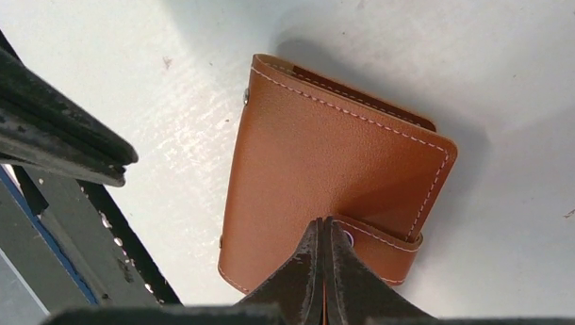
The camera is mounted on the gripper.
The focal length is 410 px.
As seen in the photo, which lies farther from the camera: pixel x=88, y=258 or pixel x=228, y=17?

pixel x=88, y=258

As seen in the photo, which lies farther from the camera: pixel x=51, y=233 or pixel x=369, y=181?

pixel x=51, y=233

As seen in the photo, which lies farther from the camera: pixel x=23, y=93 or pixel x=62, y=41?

pixel x=62, y=41

